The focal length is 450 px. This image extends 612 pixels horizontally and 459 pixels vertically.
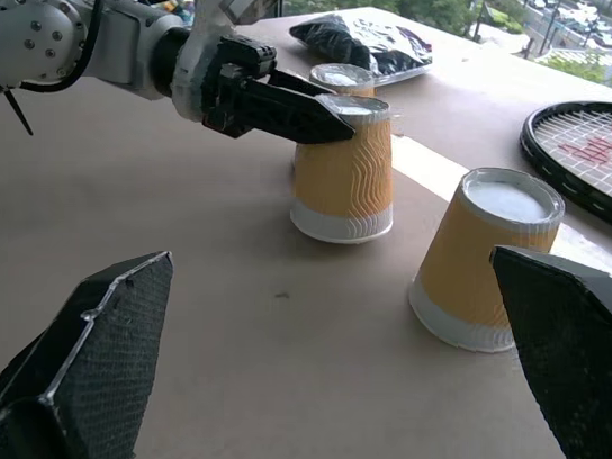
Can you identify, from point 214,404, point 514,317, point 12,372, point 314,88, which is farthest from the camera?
point 314,88

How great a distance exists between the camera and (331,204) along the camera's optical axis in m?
0.29

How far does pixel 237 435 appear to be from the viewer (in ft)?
0.67

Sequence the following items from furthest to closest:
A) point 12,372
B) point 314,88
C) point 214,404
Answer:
point 314,88 → point 214,404 → point 12,372

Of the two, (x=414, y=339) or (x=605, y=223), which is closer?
(x=414, y=339)

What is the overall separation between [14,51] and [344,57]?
399 millimetres

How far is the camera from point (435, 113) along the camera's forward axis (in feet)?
1.64

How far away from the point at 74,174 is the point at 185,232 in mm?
120

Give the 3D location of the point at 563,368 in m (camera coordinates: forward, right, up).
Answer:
(0.078, 0.044, -0.024)

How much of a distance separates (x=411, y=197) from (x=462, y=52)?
17.44 inches

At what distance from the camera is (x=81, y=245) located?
0.29 meters

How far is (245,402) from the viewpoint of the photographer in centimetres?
21.9

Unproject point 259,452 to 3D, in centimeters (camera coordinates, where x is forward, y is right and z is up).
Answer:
(20.0, -2.1, -10.0)

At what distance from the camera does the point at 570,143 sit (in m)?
0.44

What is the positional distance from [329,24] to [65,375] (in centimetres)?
61.1

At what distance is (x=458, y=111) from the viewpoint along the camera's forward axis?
1.658 feet

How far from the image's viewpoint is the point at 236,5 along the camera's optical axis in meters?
0.25

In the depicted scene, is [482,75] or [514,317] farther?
[482,75]

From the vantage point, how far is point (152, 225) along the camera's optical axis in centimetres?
31.2

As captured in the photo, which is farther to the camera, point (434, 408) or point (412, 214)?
point (412, 214)

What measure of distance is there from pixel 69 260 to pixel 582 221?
381 mm

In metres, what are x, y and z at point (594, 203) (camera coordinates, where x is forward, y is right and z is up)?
(0.363, 0.232, 0.022)

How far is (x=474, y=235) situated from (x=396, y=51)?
402 millimetres
